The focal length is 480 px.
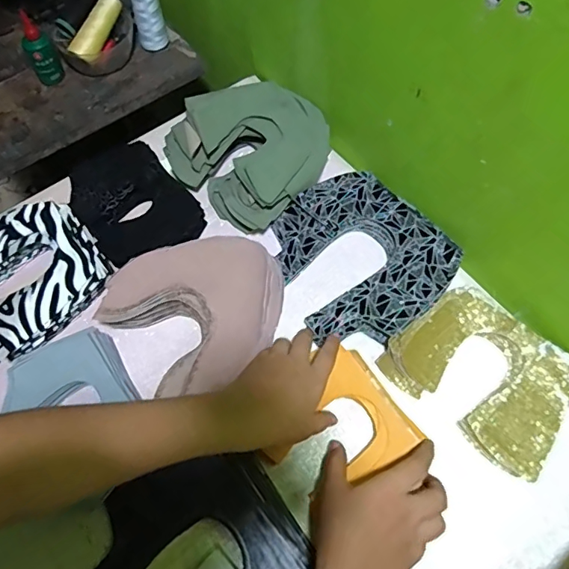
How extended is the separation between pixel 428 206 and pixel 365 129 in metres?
0.11

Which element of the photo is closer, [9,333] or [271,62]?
[9,333]

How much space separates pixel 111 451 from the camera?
34.0 cm

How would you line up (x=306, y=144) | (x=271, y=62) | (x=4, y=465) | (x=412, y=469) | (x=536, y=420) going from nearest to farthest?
(x=4, y=465) < (x=412, y=469) < (x=536, y=420) < (x=306, y=144) < (x=271, y=62)

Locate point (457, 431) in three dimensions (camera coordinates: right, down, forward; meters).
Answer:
(0.162, 0.136, 0.518)

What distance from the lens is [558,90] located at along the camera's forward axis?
36.3 centimetres

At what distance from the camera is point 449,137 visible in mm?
477

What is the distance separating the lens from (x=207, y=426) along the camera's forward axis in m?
0.38

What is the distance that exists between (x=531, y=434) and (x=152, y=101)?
0.63 meters

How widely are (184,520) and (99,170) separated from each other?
39.9 cm

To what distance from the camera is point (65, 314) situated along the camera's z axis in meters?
0.51

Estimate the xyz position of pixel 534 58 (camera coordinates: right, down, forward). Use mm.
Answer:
(182, -168, 360)

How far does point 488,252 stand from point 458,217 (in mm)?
47

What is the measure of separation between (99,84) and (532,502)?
0.73 m

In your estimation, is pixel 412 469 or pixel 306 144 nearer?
pixel 412 469

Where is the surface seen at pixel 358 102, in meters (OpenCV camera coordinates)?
(0.085, -0.214, 0.551)

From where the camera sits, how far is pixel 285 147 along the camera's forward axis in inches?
22.16

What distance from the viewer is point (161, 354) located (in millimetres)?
542

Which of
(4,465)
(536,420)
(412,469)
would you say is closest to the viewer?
(4,465)

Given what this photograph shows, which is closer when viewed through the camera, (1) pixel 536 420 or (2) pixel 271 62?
(1) pixel 536 420

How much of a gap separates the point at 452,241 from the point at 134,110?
0.48 m

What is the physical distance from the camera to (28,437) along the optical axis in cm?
31.5

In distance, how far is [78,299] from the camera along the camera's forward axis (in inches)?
20.21
